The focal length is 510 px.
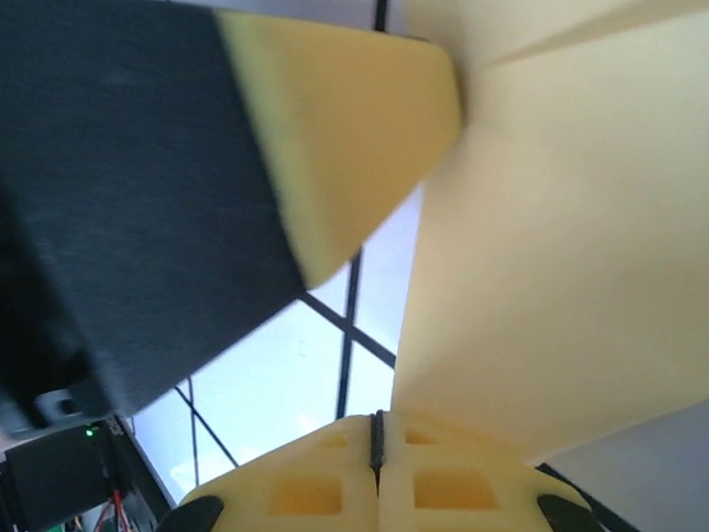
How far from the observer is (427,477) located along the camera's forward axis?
0.229 feet

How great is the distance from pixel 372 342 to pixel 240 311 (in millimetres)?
56

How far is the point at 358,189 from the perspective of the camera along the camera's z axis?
6.8 cm

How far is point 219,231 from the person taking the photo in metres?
0.063

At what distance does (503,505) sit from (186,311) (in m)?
0.047

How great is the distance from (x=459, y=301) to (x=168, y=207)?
0.056 meters

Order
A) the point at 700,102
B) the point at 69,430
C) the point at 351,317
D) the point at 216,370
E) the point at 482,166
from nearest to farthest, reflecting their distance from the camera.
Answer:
1. the point at 700,102
2. the point at 482,166
3. the point at 351,317
4. the point at 216,370
5. the point at 69,430

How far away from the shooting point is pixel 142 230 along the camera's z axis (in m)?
0.061

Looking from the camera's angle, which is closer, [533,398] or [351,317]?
[533,398]

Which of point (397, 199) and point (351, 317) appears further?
point (351, 317)

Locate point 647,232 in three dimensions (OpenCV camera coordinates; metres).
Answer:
(0.040, -0.005, 0.067)

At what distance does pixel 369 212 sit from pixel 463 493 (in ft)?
0.137

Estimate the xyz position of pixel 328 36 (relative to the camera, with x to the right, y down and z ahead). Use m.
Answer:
(-0.003, -0.028, 0.060)

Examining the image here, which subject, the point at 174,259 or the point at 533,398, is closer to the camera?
the point at 174,259

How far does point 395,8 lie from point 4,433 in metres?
0.095

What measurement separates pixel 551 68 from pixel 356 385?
0.087m

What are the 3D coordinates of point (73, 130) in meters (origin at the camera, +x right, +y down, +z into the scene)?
(-0.031, -0.015, 0.056)

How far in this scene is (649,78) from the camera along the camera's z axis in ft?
0.205

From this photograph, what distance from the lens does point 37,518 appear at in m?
0.335

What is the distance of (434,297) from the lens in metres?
0.100

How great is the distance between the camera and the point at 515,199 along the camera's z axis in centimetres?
8.1

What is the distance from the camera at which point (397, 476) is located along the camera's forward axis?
0.068 m

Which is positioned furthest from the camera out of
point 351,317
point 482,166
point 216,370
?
point 216,370
